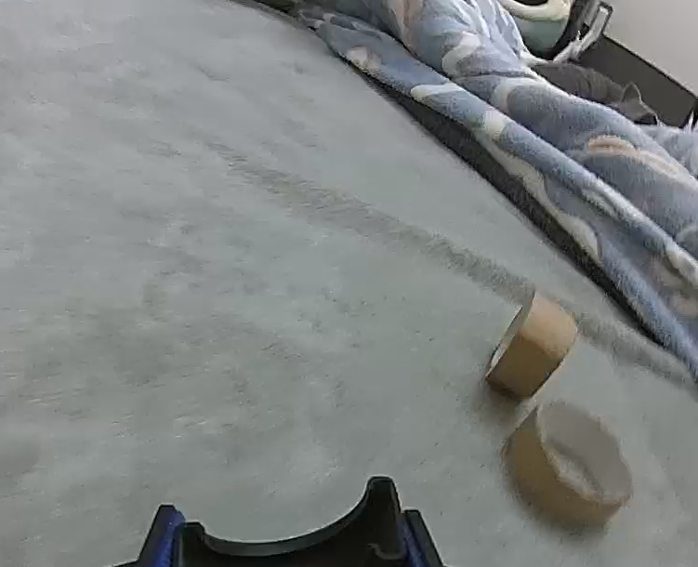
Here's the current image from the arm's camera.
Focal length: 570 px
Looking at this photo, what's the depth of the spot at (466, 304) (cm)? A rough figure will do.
Roughly 29 cm from the viewpoint.
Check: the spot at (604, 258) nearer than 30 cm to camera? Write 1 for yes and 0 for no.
0
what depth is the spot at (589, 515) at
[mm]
I'd say 189 mm.
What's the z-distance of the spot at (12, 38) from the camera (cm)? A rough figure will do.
It's 41 cm away.
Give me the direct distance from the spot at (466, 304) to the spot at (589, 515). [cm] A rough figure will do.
Estimated: 13 cm.
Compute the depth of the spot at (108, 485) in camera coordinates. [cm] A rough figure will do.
Roughly 14 cm from the viewpoint.
